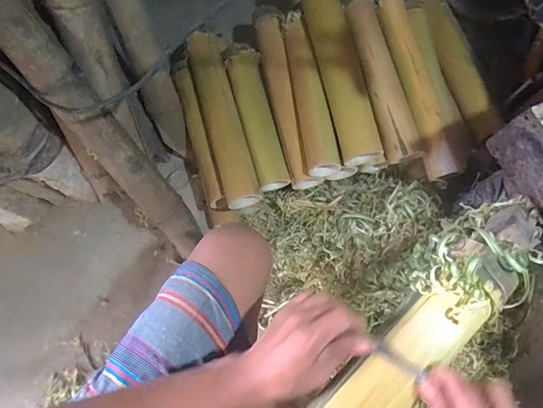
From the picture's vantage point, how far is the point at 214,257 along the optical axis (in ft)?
1.641

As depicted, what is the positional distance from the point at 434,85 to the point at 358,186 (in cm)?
26.5

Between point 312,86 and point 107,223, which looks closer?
point 312,86

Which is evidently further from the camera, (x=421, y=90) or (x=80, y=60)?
(x=421, y=90)

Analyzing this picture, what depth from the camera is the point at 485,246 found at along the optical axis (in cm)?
38.8

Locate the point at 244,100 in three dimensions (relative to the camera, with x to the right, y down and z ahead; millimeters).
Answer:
(-60, -229, 829)

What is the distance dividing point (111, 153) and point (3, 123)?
0.554ft

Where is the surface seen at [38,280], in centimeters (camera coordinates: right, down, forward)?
(-54.5, 17.8, 89.8)

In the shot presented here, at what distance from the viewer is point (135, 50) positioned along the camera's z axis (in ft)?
2.425

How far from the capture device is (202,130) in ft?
2.806

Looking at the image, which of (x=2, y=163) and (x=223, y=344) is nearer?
(x=223, y=344)

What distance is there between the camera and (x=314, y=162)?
77.8 cm

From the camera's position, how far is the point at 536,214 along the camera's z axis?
480 mm

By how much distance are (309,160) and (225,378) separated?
1.645 ft

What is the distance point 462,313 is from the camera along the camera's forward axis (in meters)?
0.366

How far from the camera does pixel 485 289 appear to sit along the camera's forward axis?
371 mm

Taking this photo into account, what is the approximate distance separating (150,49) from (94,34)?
14.8cm

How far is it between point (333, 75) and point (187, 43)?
1.158ft

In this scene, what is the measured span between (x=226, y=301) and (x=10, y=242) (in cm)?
66.2

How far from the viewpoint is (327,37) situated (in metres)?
0.754

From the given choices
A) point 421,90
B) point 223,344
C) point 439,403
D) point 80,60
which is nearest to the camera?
point 439,403

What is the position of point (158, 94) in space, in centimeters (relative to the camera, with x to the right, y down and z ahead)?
(-23.2, -22.6, 78.0)

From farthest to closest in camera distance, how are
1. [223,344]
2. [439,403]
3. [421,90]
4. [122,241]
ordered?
[122,241]
[421,90]
[223,344]
[439,403]
